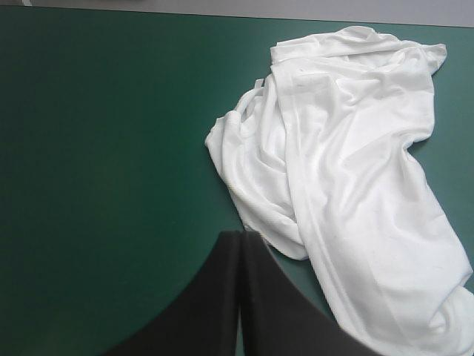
how far do I still have to push forward to be even with the cloth near (315,165)

~34.6 cm

Please report the left/right offset of the cloth near (315,165) from the gripper.

right: 10.1 cm

